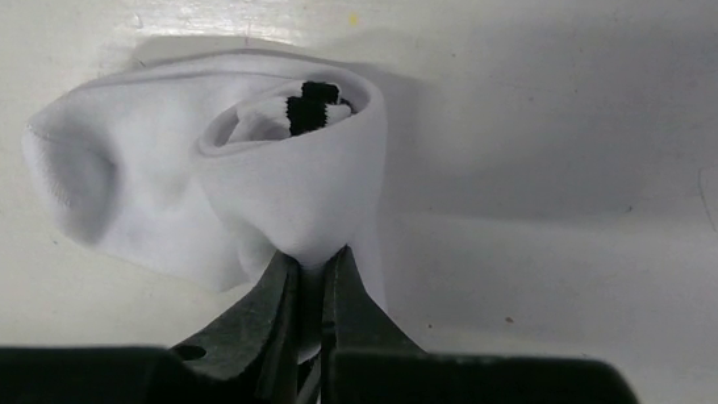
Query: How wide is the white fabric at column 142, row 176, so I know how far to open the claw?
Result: 105 mm
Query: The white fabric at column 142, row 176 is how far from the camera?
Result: 170 mm
